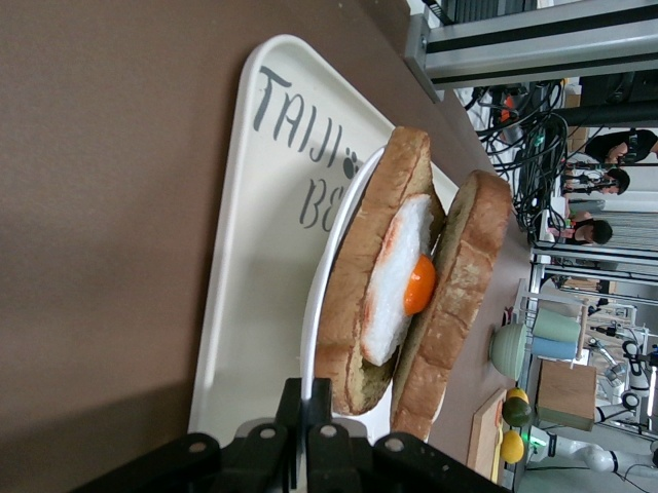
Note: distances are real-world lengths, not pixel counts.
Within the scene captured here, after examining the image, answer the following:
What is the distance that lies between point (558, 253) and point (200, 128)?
1.412 metres

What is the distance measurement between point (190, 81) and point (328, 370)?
0.129m

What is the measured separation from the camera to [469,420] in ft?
2.351

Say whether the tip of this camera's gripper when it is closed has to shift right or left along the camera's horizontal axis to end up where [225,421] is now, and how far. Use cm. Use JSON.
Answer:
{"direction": "left", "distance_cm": 3.9}

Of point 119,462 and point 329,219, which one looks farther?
point 329,219

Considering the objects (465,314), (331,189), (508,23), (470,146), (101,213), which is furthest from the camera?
(470,146)

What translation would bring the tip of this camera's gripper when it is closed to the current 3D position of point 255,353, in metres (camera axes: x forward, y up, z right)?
(0.034, 0.011, -0.028)

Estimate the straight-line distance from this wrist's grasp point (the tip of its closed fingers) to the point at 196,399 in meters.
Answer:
0.047

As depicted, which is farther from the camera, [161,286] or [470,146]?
[470,146]

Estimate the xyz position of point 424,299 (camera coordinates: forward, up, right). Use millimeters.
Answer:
(192, -23, 44)

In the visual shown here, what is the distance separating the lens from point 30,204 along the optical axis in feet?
0.370

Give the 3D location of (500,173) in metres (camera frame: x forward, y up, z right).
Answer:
(0.736, 0.145, 0.311)

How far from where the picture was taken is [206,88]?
0.161 meters

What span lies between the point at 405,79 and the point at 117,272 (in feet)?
0.910

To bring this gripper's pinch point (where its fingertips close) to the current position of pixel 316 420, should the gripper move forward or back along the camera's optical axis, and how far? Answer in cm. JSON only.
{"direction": "back", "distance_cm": 3.6}

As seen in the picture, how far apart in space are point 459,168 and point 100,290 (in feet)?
1.443

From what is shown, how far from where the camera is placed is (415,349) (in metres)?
0.186

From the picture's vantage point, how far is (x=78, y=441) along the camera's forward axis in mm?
131

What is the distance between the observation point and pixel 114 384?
14.0 centimetres

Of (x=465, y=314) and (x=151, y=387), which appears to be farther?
(x=465, y=314)

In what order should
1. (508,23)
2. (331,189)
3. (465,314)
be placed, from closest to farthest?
(465,314) < (331,189) < (508,23)

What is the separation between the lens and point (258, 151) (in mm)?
189

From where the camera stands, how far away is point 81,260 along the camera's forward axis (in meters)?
0.126

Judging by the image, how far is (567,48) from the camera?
280 mm

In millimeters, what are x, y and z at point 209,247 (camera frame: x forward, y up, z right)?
(171, 2, -53)

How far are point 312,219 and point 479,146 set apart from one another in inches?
16.58

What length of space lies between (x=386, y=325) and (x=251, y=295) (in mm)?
66
